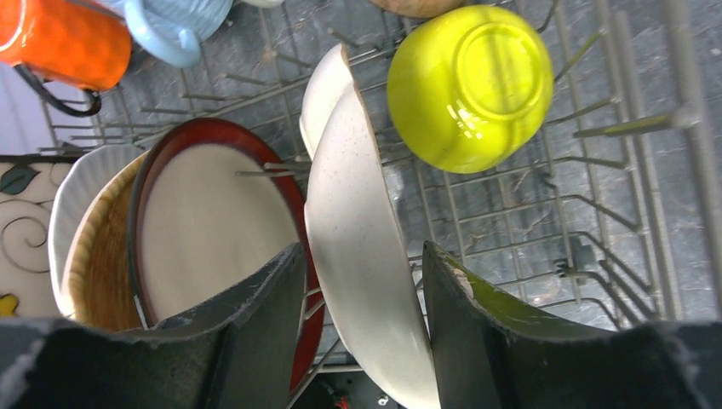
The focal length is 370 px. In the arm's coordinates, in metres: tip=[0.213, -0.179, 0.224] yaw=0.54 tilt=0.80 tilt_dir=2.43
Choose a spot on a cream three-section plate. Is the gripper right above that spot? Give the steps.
Cream three-section plate: at (352, 225)
Going straight down, the gripper lands at: (362, 251)
Offset right in the picture ≈ 0.002 m
Offset up in the picture ≈ 0.013 m
Picture right, in the arm's axes = (cos(yaw), sin(yaw)) = (cos(0.54), sin(0.54)) = (0.858, 0.514)
Picture up, in the arm's axes = (-sin(yaw), cos(yaw)) = (-0.514, 0.858)
Move = offset right × picture right + offset up × picture up = 0.002 × (0.858, 0.514) + 0.013 × (-0.514, 0.858) = (-0.005, 0.012) m
Goal = tip + move = (0.213, -0.179) + (-0.005, 0.012) = (0.208, -0.167) m
Length of the move = √((-0.005)² + 0.012²) = 0.013 m
Lined up (within 0.02 m)? 0.013 < 0.02, so yes
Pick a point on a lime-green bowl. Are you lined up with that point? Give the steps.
Lime-green bowl: at (470, 72)
Going straight down, the gripper lands at: (362, 251)
Offset right in the picture ≈ 0.036 m
Offset up in the picture ≈ 0.087 m
Picture right, in the arm's axes = (cos(yaw), sin(yaw)) = (cos(0.54), sin(0.54)) = (0.858, 0.514)
Picture up, in the arm's axes = (-sin(yaw), cos(yaw)) = (-0.514, 0.858)
Move = offset right × picture right + offset up × picture up = 0.036 × (0.858, 0.514) + 0.087 × (-0.514, 0.858) = (-0.014, 0.093) m
Goal = tip + move = (0.213, -0.179) + (-0.014, 0.093) = (0.199, -0.086) m
Length of the move = √((-0.014)² + 0.093²) = 0.094 m
Lined up (within 0.02 m)? 0.094 ≥ 0.02, so no
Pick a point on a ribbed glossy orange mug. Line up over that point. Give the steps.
Ribbed glossy orange mug: at (64, 40)
Going straight down, the gripper lands at: (362, 251)
Offset right in the picture ≈ -0.313 m
Offset up in the picture ≈ 0.142 m
Picture right, in the arm's axes = (cos(yaw), sin(yaw)) = (cos(0.54), sin(0.54)) = (0.858, 0.514)
Picture up, in the arm's axes = (-sin(yaw), cos(yaw)) = (-0.514, 0.858)
Move = offset right × picture right + offset up × picture up = -0.313 × (0.858, 0.514) + 0.142 × (-0.514, 0.858) = (-0.342, -0.039) m
Goal = tip + move = (0.213, -0.179) + (-0.342, -0.039) = (-0.129, -0.218) m
Length of the move = √((-0.342)² + (-0.039)²) = 0.344 m
Lined up already (within 0.02 m)? 0.344 ≥ 0.02, so no
